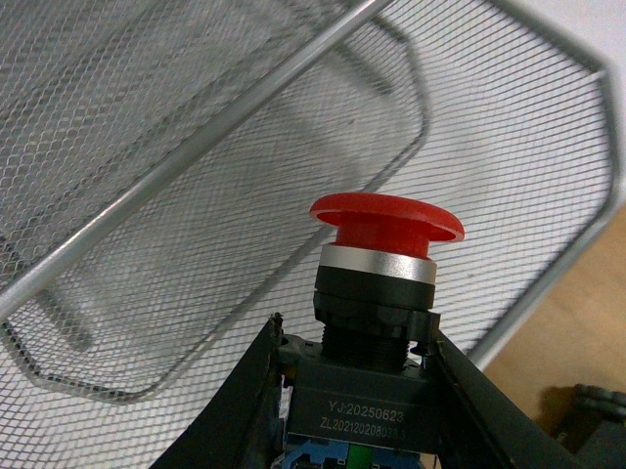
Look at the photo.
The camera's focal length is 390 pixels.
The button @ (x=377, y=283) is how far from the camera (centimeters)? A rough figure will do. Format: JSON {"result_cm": 8}
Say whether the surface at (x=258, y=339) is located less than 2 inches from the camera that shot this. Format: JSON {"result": false}
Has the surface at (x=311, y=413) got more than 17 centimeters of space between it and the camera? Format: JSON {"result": false}
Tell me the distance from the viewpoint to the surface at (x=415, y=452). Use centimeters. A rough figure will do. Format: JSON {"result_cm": 8}
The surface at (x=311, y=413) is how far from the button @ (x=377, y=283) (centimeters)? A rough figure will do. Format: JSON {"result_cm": 3}
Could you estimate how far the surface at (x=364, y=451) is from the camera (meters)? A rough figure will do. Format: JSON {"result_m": 0.08}
